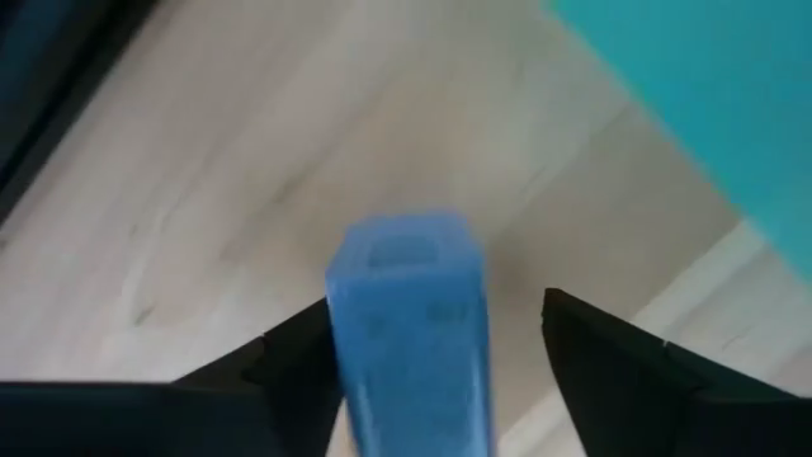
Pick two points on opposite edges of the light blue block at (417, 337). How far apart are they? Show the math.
True size ≈ 2.8 cm
Opposite edges: (335, 342), (487, 333)
Size in the image = √((487 - 335)² + (342 - 333)²) = 152 px
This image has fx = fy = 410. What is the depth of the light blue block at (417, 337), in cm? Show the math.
Depth = focal length × true size / size in the image = 410 × 2.8 / 152 = 7.6 cm
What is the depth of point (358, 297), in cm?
7.1
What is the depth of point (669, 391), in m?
0.06
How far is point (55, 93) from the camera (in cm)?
10.0
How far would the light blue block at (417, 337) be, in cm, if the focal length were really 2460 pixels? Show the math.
Depth = focal length × true size / size in the image = 2460 × 2.8 / 152 = 45.3 cm
